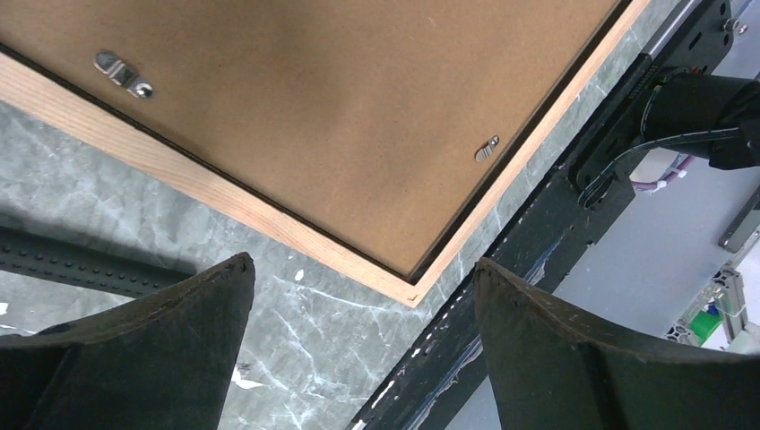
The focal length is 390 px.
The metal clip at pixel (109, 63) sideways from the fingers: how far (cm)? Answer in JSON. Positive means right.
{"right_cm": -10.1}

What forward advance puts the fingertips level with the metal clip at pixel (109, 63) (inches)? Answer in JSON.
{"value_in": 2.4}

